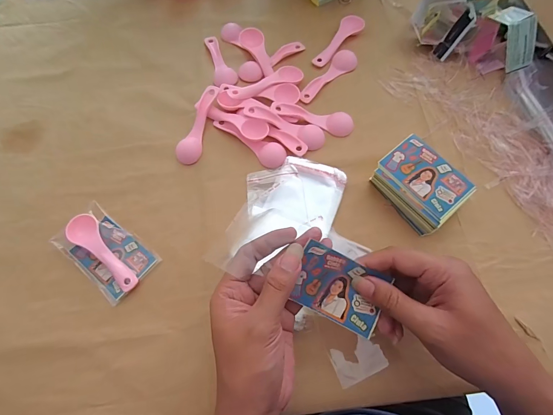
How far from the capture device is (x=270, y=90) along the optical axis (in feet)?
1.346

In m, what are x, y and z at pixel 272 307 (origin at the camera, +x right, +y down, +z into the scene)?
(-0.003, 0.078, 0.232)

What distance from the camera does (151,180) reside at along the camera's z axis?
39.5 centimetres

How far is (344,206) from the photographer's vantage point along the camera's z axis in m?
0.363

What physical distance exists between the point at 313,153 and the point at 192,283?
218 mm

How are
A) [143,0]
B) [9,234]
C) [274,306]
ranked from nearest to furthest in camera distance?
[274,306]
[9,234]
[143,0]

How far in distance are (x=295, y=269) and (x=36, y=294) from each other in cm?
31.4

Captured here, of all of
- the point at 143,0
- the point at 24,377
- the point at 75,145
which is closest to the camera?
the point at 24,377

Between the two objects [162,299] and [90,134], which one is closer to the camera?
[162,299]

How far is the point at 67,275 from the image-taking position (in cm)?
35.3

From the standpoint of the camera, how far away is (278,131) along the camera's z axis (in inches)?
15.49

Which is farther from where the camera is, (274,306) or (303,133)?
(303,133)

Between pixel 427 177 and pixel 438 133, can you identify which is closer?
pixel 427 177

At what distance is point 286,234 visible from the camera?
0.265m

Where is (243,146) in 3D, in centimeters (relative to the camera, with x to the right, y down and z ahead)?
(-4.4, -8.1, 39.6)

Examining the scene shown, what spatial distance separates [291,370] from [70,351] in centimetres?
23.7

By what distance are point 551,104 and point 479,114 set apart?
0.079 metres

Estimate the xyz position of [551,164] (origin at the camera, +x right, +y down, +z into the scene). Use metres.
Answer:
(0.330, -0.051, 0.358)

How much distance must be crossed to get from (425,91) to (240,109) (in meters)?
0.258

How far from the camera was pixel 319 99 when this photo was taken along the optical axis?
42.0cm

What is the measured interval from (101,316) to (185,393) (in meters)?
0.125

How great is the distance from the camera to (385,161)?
1.125 ft

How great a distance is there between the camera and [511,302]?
316 mm
